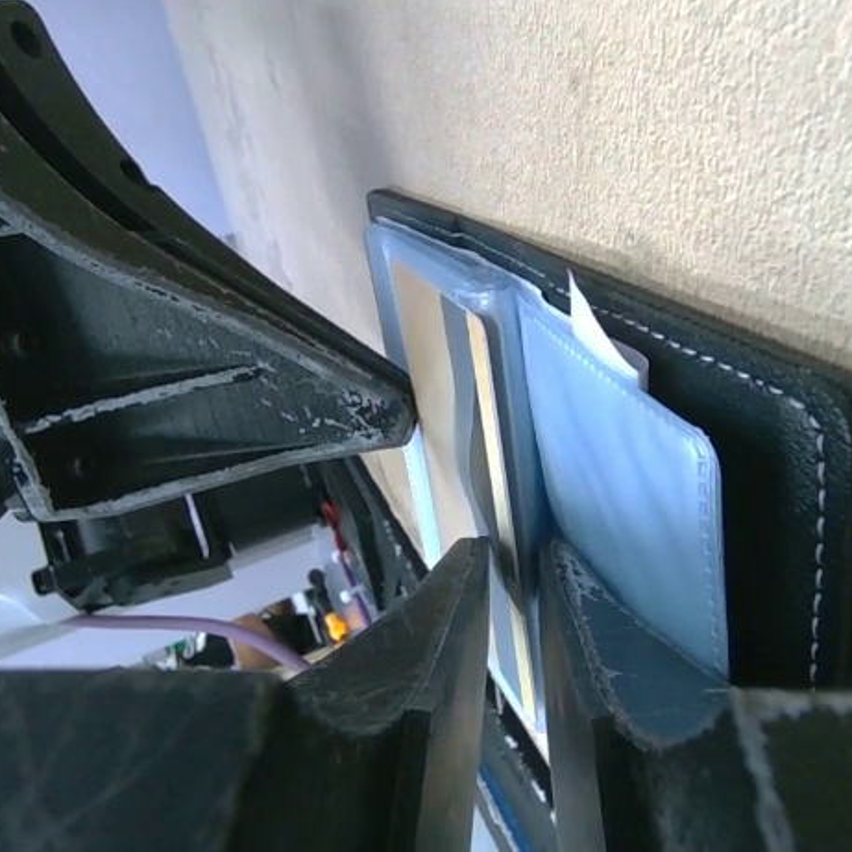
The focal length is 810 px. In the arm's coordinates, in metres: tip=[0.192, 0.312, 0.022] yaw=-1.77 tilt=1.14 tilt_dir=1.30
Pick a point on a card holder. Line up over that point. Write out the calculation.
Card holder: pixel (773, 403)
Going straight down, the gripper lands at: (509, 561)
Gap right in the picture ≈ 0.041 m
Gap up in the picture ≈ 0.069 m
Picture right, in the arm's axes = (cos(yaw), sin(yaw)) = (cos(-1.77), sin(-1.77)) = (-0.198, -0.980)
Picture up, in the arm's axes = (-sin(yaw), cos(yaw)) = (0.980, -0.198)
Move = gap right × picture right + gap up × picture up = 0.041 × (-0.198, -0.980) + 0.069 × (0.980, -0.198) = (0.060, -0.054) m
Target = tip + move = (0.192, 0.312) + (0.060, -0.054) = (0.252, 0.258) m
Distance to move = √(0.060² + (-0.054)²) = 0.081 m
Lined up before moving (within 0.02 m)? 0.081 ≥ 0.02, so no
